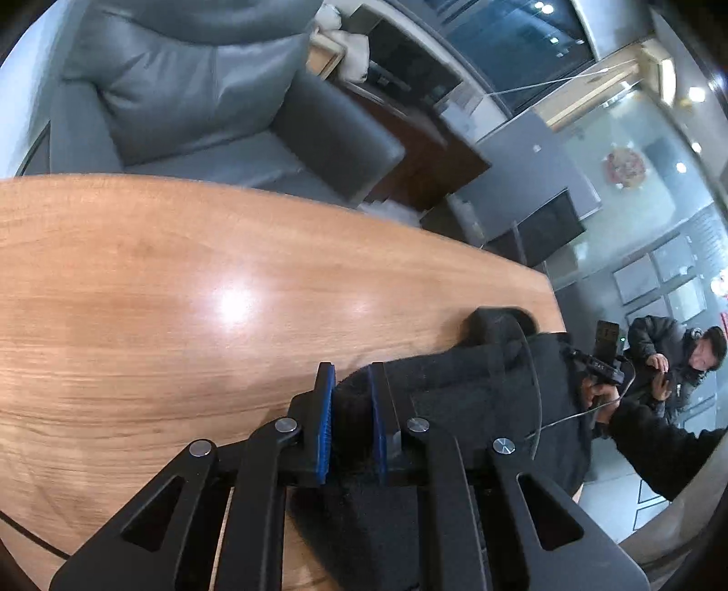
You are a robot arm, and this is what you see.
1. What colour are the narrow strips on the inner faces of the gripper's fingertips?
Blue
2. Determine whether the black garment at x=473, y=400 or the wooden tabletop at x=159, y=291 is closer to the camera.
Pretty sure it's the wooden tabletop.
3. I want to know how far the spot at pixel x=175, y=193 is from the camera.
About 13.6 centimetres from the camera.
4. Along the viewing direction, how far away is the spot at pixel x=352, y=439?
11.0 centimetres.
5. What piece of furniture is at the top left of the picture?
An armchair
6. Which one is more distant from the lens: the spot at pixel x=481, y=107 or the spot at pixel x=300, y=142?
The farther one is the spot at pixel x=481, y=107.
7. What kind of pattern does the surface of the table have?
Wood grain
